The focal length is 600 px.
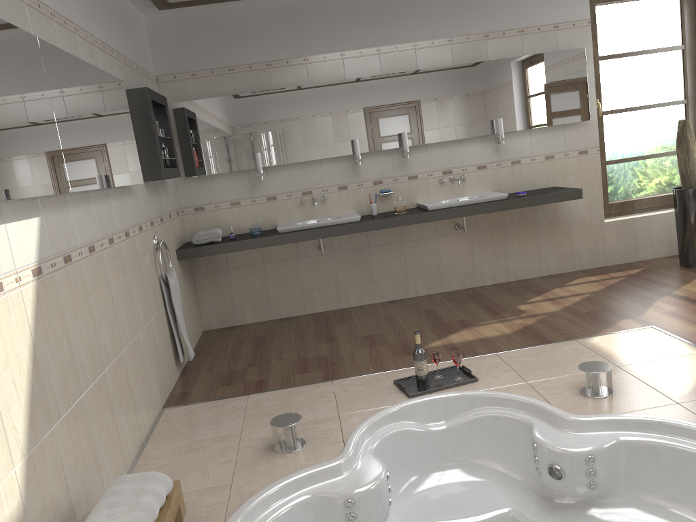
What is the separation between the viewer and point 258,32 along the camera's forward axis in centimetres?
485

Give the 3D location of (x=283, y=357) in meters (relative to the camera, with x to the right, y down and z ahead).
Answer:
(-0.45, 0.66, 4.16)

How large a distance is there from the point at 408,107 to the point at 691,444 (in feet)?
11.0

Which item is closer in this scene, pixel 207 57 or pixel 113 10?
pixel 113 10

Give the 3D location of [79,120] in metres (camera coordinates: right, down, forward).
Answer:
(-1.17, -0.61, 2.64)

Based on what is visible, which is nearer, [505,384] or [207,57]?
[505,384]

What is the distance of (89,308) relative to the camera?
104 inches

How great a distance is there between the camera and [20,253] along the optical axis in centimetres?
208

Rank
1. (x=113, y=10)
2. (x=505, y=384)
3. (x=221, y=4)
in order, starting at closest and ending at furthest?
1. (x=505, y=384)
2. (x=113, y=10)
3. (x=221, y=4)

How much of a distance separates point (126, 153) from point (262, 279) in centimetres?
205

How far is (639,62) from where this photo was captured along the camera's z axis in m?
5.36

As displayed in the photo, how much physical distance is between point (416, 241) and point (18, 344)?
3696 millimetres

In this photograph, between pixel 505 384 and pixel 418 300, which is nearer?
pixel 505 384

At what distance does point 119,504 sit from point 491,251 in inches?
155

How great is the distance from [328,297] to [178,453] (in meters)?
2.48

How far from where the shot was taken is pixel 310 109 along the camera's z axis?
4.90 metres

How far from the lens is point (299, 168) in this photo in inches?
199

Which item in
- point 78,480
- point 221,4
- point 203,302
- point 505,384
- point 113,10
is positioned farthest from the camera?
point 203,302

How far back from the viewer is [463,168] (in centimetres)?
517

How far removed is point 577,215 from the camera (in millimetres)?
5328

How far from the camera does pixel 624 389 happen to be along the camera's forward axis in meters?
2.92

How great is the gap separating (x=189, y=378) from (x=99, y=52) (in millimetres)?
2072

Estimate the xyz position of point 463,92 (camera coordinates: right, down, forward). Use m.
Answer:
(0.95, -1.40, 4.99)
